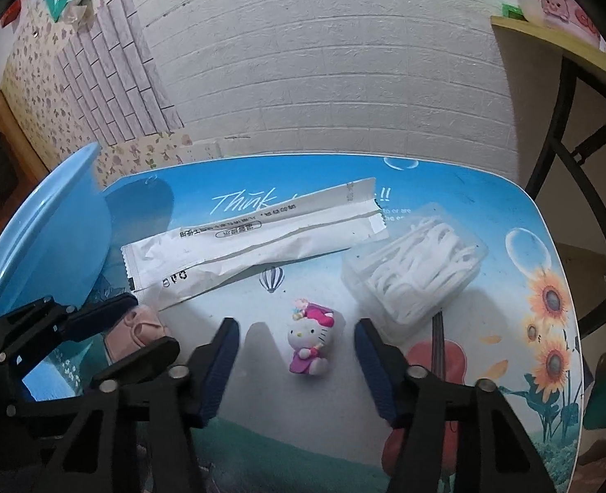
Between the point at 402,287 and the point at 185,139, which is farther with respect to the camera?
the point at 185,139

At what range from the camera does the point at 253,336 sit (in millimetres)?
133

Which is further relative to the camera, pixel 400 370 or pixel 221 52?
pixel 221 52

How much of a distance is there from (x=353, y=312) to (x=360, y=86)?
58.3cm

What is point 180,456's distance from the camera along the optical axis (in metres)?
0.039

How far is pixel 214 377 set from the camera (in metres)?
0.077

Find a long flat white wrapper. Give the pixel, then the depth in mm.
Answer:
[254,238], 154 mm

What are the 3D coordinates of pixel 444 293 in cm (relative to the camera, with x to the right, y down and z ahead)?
(7.4, 2.4, 11.5)

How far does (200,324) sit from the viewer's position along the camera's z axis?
0.142 metres

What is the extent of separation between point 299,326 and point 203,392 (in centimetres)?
5.7

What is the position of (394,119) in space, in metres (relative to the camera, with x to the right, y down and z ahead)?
(0.236, -0.327, 0.559)

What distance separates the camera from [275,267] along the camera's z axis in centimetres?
16.2

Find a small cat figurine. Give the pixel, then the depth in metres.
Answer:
(310, 345), 0.107 metres

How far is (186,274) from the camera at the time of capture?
0.148 meters

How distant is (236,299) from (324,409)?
3.30 inches

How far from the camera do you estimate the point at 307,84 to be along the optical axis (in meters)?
0.545

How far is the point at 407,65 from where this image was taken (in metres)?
0.432

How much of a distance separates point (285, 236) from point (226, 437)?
0.122m

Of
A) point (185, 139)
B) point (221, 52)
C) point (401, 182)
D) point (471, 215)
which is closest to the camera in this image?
point (471, 215)
